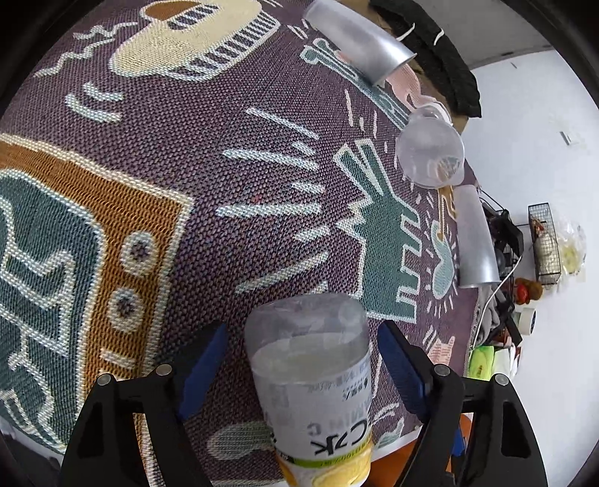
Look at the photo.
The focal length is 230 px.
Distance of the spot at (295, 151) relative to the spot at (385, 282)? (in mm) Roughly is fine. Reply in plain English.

That's roughly 139 mm.

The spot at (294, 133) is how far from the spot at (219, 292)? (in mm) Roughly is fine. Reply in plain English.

Looks like 128 mm.

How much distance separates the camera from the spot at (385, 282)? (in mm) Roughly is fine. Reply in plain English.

Maybe 206 mm.

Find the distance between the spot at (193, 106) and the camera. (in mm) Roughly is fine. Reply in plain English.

The spot at (193, 106) sits about 113 mm away.

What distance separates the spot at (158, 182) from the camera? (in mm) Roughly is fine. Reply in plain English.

Close to 103 mm.

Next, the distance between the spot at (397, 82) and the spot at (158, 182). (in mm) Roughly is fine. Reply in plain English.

Roughly 420 mm in a straight line.

